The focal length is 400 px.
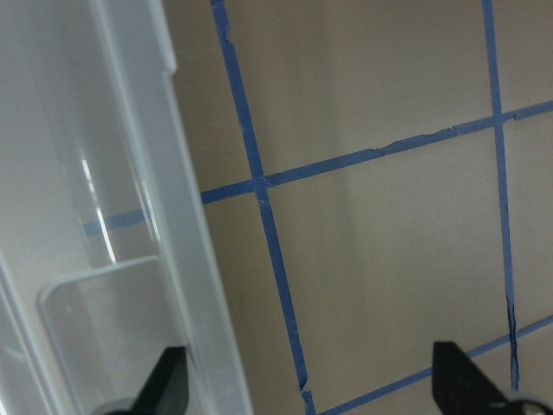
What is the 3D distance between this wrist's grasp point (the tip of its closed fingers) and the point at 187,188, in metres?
0.189

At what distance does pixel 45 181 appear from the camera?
0.937 feet

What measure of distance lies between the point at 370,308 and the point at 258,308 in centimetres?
11.0

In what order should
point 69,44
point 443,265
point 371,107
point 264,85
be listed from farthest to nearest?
point 443,265, point 371,107, point 264,85, point 69,44

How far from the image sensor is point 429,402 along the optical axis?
0.430 m

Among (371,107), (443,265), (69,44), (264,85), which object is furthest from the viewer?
(443,265)

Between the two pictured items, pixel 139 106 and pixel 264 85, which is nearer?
pixel 139 106

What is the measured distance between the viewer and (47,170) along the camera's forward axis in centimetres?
28.4

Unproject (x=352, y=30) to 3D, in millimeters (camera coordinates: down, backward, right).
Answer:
(-143, -325, 60)

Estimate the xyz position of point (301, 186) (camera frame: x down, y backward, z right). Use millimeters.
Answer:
(-18, -340, 20)

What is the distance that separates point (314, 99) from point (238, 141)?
7.2cm

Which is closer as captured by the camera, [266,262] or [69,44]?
[69,44]

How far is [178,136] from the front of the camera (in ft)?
0.999

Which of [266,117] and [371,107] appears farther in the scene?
[371,107]

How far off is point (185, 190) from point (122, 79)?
91mm

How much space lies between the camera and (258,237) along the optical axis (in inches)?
13.34

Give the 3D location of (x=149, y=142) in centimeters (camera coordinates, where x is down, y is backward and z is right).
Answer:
(-4.9, -30.0, -9.6)

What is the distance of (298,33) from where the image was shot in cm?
31.4

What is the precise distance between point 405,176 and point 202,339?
23.0 centimetres

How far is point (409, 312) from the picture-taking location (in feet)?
1.307

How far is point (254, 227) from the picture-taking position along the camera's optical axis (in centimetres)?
33.6

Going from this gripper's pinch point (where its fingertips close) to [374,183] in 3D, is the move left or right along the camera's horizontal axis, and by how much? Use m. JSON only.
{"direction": "right", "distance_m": 0.074}

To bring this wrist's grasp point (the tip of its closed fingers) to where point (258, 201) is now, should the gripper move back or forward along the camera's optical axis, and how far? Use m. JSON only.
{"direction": "forward", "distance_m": 0.172}

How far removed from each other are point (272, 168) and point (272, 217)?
0.136 feet

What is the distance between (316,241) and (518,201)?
0.220m

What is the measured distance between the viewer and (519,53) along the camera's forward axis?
37.3 centimetres

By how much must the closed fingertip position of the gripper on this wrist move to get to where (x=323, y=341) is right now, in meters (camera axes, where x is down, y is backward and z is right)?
(0.068, -0.217, 0.031)
